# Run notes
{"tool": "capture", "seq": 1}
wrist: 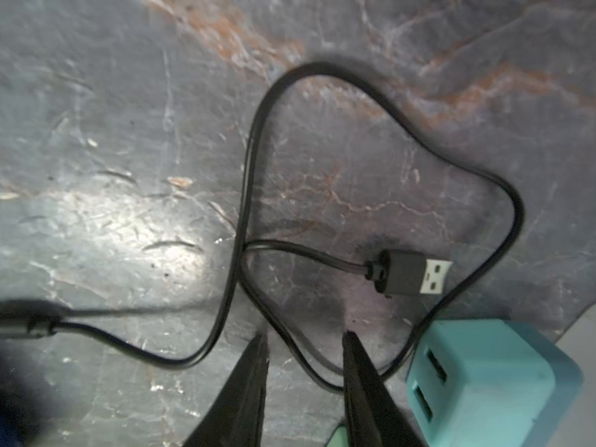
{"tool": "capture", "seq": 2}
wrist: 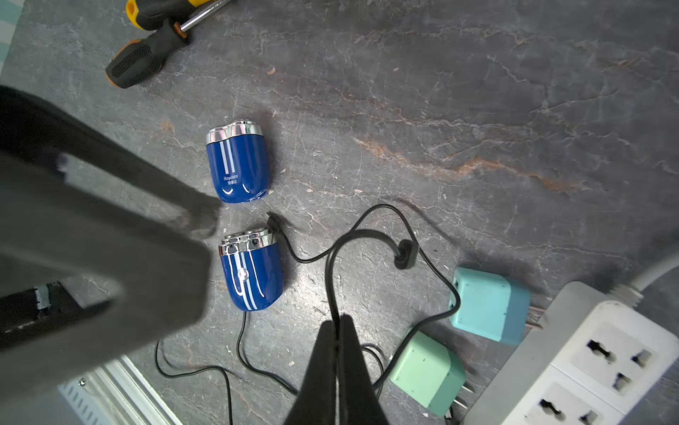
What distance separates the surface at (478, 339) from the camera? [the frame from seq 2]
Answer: Approx. 201 mm
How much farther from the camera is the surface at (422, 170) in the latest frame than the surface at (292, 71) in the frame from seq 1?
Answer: 140 mm
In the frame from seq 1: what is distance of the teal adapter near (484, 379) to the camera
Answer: Approx. 82 mm
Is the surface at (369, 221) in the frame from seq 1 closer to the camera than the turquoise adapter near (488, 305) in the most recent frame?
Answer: Yes
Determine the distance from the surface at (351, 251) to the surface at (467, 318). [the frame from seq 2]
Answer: Approx. 104 mm
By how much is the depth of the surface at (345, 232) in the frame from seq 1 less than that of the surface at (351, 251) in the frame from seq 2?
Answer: 138 mm
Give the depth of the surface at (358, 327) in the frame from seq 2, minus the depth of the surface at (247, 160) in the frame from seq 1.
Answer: 150 mm
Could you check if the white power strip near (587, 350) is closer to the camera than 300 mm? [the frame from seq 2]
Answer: Yes
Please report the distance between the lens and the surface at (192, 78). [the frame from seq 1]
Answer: Approx. 68 mm
